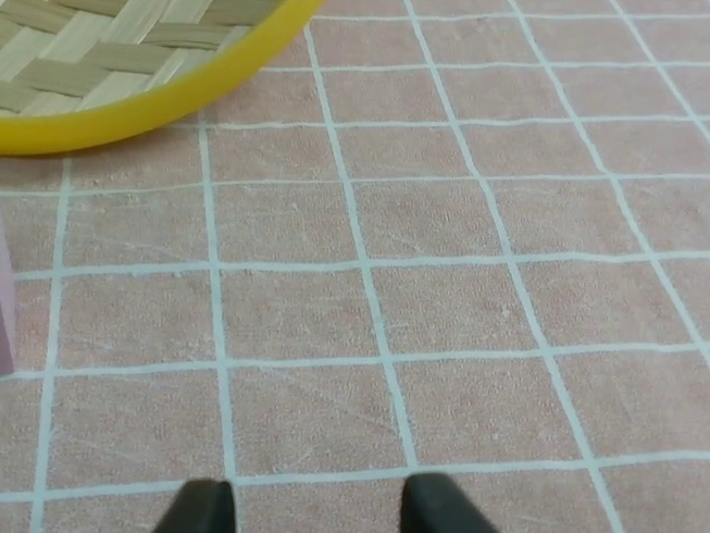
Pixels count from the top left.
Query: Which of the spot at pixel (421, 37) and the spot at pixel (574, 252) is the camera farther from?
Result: the spot at pixel (421, 37)
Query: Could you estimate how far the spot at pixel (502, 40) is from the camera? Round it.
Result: Roughly 42 cm from the viewpoint.
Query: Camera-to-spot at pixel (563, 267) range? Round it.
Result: The depth is 32 cm.
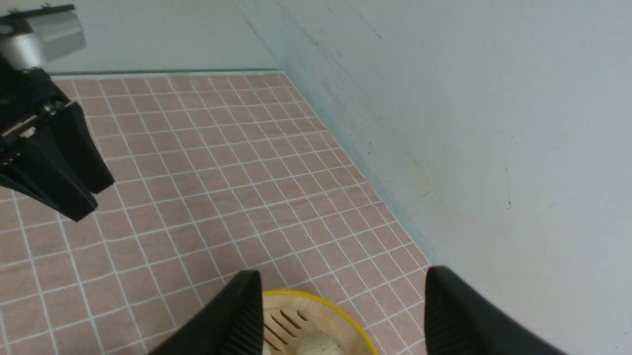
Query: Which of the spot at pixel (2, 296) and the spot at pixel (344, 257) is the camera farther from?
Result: the spot at pixel (344, 257)
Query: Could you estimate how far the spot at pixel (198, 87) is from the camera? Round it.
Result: Roughly 89 cm from the viewpoint.
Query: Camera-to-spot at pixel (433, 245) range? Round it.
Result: The depth is 76 cm.
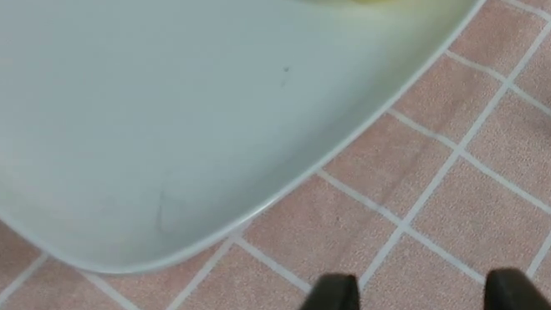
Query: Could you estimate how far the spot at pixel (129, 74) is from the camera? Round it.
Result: Roughly 31 cm from the viewpoint.
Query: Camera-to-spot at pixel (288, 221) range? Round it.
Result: The depth is 28 cm.
